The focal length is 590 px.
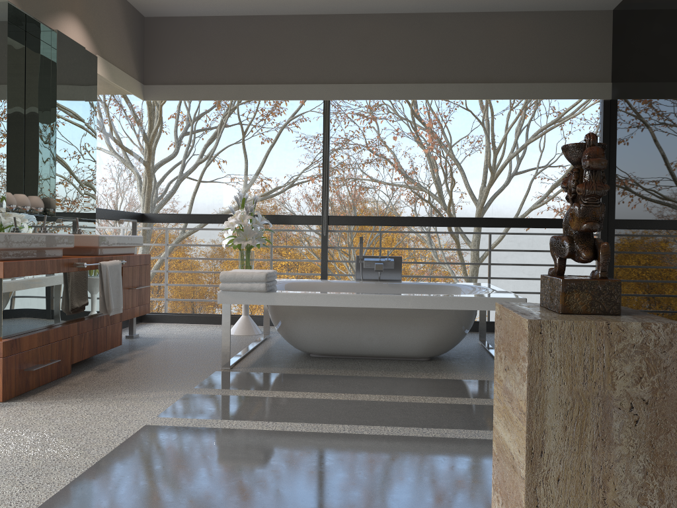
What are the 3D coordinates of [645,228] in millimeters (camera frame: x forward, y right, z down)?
(4634, 2428, -155)

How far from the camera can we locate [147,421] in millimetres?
2680

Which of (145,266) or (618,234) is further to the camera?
(618,234)

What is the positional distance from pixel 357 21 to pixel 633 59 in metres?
2.46

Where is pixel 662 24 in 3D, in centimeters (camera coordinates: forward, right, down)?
(440, 243, -168)

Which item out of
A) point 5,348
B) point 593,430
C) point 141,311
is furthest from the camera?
point 141,311

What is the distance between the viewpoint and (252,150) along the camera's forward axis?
7697 millimetres

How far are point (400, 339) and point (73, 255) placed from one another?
2355 mm

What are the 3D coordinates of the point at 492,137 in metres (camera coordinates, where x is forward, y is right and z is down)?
(17.23, 4.54, -3.26)

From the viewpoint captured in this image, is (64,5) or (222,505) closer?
(222,505)

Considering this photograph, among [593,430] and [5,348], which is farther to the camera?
[5,348]

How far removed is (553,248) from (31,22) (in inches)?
159

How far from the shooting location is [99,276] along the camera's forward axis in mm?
3801

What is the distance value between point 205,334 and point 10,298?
2.21 m

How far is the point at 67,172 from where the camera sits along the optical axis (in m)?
4.33

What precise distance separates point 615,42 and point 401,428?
4394 millimetres

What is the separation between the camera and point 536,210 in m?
7.28

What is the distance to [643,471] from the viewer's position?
109cm

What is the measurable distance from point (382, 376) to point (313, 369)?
469 mm

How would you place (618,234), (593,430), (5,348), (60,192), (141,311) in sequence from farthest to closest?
(618,234) > (141,311) > (60,192) > (5,348) > (593,430)

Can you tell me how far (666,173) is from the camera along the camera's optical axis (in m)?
4.31

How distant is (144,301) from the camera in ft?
15.3

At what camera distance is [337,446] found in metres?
2.40
